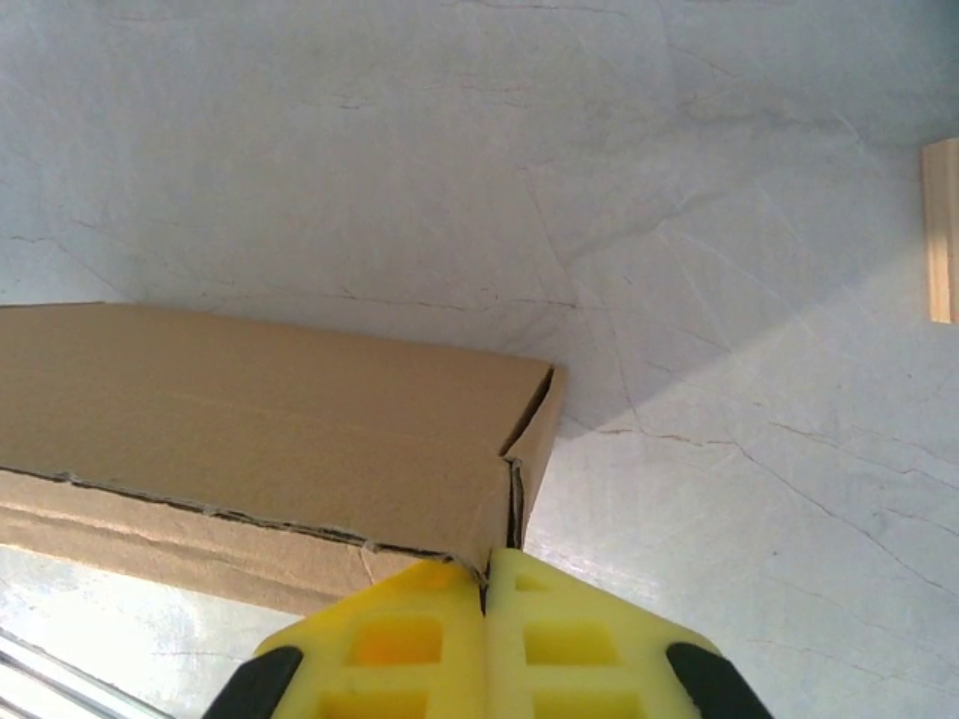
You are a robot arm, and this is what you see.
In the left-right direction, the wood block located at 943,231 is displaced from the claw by 154 mm to the right.
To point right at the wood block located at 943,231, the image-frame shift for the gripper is up.
